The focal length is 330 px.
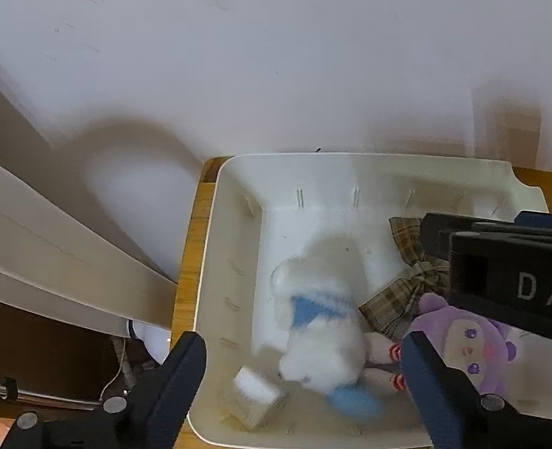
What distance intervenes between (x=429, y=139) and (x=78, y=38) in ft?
1.213

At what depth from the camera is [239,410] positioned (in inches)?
8.74

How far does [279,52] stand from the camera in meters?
0.260

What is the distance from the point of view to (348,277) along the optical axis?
0.947ft

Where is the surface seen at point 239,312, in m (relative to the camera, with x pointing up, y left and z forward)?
(-0.075, 0.032, 0.275)

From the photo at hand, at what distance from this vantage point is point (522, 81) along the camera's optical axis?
0.217m

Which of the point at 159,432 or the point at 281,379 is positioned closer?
the point at 159,432

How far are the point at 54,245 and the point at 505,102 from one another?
0.408 meters

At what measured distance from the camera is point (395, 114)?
0.971 feet

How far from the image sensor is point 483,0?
0.170 metres

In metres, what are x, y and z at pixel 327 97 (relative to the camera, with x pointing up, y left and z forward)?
(0.120, -0.047, 0.292)

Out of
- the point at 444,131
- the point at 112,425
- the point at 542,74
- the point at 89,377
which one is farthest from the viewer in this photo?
the point at 89,377

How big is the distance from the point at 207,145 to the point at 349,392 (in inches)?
11.55

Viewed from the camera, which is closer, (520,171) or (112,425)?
(112,425)

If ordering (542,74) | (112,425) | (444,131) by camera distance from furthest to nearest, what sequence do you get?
(444,131) > (542,74) > (112,425)

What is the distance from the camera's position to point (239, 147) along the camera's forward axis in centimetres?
36.1

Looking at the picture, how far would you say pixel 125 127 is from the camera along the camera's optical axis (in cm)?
34.7

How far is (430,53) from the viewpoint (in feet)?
0.759

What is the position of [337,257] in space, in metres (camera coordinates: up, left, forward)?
(-0.030, -0.057, 0.300)

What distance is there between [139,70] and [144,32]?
4.2cm

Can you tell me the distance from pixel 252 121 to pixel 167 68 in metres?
0.104

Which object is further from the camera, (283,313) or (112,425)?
(283,313)

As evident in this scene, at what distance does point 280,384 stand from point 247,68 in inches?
10.96
